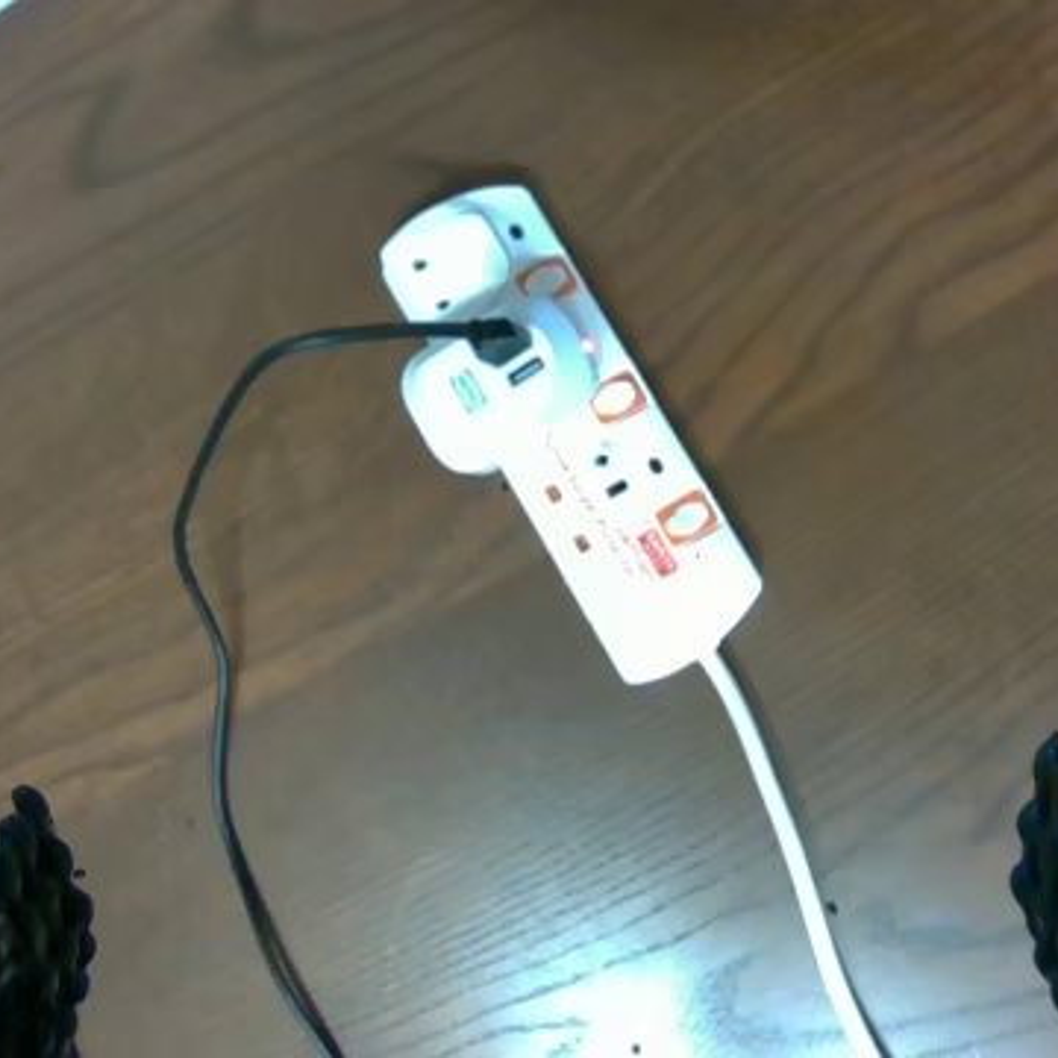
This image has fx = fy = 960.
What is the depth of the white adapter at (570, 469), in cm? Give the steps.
True size ≈ 20.6 cm
Endpoints: (418, 218), (689, 665)
Size in the image = √((689 - 418)² + (665 - 218)²) = 523 px
Distance = focal length · true size / size in the image = 960 · 20.6 / 523 = 37.8 cm
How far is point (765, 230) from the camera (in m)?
0.386
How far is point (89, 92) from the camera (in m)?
0.442
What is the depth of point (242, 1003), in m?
0.421
